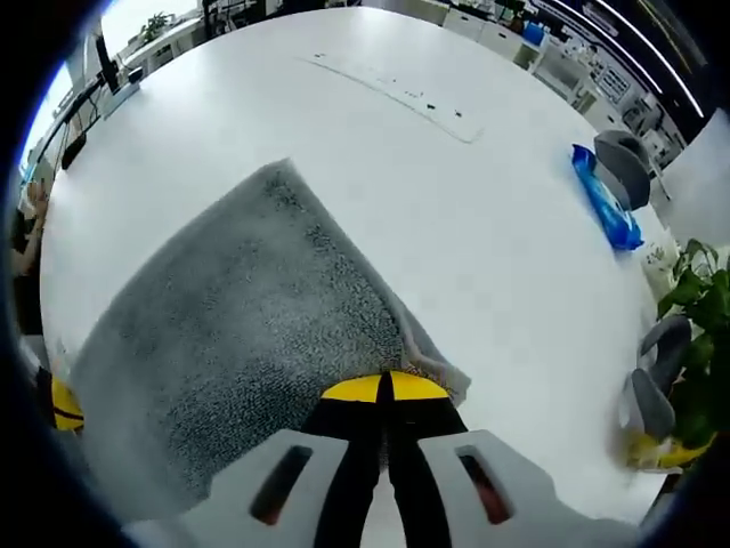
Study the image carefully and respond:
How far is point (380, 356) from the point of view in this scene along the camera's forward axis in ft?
0.367

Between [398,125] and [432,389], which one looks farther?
[398,125]

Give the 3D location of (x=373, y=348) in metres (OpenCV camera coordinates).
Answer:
(-0.002, 0.040, 0.113)

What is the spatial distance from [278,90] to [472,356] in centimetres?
31.4

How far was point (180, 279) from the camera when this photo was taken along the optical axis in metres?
0.116

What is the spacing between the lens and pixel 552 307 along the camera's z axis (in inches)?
6.19

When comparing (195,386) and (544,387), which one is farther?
(544,387)

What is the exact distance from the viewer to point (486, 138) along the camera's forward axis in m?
0.218

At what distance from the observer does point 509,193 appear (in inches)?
7.54

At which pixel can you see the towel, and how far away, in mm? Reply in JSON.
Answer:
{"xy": [240, 331], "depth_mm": 110}

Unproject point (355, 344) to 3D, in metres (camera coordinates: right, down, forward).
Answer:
(-0.011, 0.037, 0.113)

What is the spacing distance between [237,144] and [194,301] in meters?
0.140

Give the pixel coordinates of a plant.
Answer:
(696, 274)

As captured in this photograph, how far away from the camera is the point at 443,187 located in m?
0.178

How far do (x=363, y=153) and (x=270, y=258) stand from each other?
11.2 cm

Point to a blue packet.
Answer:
(605,196)

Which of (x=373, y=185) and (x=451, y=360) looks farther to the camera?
(x=373, y=185)

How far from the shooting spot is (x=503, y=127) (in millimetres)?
238

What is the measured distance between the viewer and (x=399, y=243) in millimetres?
154

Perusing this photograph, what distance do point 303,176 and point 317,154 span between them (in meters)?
0.025
